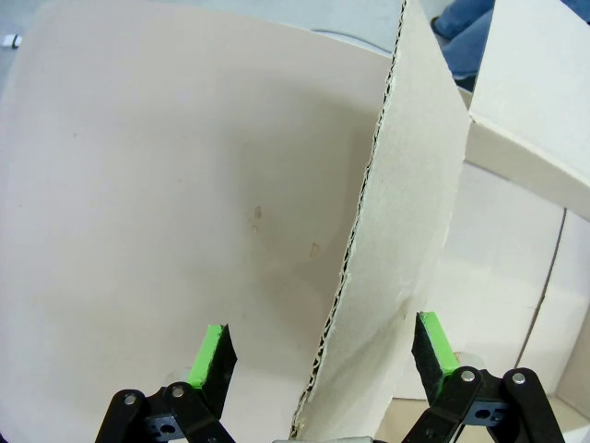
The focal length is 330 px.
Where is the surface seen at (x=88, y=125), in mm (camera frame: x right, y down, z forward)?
(-194, -102, 249)

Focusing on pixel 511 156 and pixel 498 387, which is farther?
pixel 511 156

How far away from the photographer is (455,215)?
29.6 centimetres

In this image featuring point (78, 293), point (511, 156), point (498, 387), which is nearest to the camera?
point (498, 387)

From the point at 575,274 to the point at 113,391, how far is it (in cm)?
56.6

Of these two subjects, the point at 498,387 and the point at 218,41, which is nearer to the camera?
the point at 498,387

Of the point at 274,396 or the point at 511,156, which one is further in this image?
the point at 274,396

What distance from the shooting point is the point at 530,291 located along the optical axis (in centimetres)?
32.1

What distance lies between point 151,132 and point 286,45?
140 millimetres

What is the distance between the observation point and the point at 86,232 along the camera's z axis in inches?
10.28

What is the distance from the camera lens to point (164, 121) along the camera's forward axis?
0.26 m

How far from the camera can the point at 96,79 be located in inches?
9.58

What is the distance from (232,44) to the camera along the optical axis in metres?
0.26

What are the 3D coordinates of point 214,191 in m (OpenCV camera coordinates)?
(-0.073, -0.039, 0.271)

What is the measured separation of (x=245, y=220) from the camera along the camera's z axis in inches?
10.90

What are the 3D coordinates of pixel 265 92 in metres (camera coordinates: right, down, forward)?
(-0.031, -0.124, 0.264)

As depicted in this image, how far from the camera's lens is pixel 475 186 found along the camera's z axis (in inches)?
11.62

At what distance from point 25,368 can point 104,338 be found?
13.9cm

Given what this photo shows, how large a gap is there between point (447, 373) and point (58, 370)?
37.1 centimetres

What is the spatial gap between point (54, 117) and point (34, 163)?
0.161ft

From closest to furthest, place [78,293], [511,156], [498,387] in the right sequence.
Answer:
1. [498,387]
2. [511,156]
3. [78,293]

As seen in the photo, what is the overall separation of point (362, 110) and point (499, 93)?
0.12 metres

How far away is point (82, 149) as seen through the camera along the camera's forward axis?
0.25 metres
